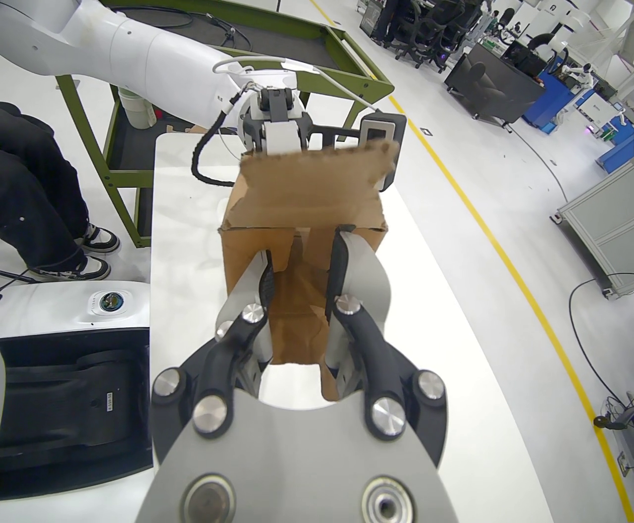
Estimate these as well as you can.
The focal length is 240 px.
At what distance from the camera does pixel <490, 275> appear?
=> 1553 mm
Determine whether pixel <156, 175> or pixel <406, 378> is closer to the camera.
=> pixel <406, 378>
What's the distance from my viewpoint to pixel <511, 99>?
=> 2924 mm
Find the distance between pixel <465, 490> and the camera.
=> 342 mm
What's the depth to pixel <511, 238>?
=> 1868 mm
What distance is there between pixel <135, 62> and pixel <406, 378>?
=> 383 mm
